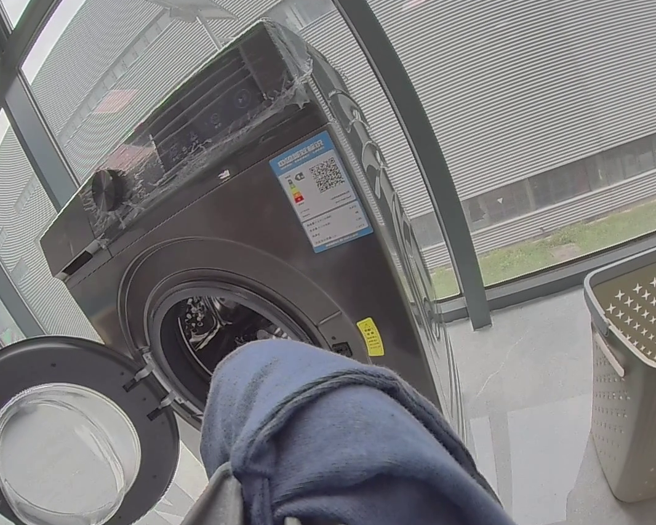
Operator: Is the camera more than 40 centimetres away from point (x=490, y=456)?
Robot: Yes
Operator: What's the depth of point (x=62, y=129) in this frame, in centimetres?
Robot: 119.0 centimetres
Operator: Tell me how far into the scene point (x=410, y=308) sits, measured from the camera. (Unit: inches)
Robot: 14.0 inches
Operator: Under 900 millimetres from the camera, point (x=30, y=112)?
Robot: No
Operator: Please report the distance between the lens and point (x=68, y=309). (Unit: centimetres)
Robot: 172.4 centimetres
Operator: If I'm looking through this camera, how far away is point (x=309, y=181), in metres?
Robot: 0.318 metres
